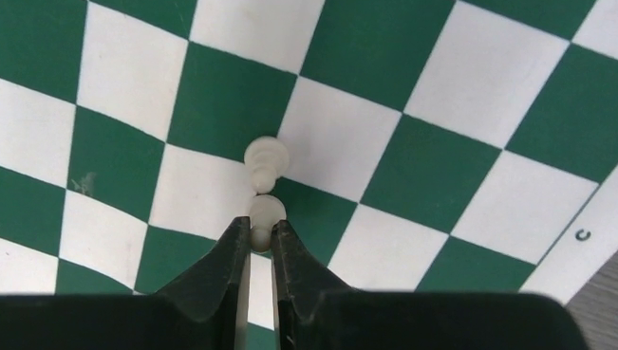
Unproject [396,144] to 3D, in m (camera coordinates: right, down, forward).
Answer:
(0.030, -0.011, 0.146)

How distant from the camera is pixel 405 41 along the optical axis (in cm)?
13.2

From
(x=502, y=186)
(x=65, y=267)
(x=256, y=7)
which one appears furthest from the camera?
(x=65, y=267)

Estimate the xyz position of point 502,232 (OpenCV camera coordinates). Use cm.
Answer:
(7.2, 2.2, 16.0)

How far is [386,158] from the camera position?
5.85 inches

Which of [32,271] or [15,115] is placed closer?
[15,115]

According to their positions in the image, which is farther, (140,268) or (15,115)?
(140,268)

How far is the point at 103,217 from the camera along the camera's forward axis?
0.161m

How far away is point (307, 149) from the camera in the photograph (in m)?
0.147

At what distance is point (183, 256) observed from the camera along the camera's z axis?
168 millimetres

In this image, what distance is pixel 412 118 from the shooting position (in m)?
0.142

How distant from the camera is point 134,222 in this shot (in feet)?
0.530

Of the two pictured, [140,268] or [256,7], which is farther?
[140,268]

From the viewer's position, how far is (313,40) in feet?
0.432

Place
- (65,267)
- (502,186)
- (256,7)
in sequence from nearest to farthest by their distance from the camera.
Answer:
1. (256,7)
2. (502,186)
3. (65,267)

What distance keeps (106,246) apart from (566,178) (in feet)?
0.584

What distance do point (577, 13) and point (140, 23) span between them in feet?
0.438

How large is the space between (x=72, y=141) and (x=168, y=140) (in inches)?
1.50

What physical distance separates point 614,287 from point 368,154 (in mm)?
113

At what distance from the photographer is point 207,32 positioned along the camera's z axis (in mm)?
130

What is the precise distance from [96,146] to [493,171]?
0.474ft

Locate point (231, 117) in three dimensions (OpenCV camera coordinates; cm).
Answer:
(-2.8, -2.0, 14.2)

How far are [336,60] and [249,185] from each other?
0.181ft
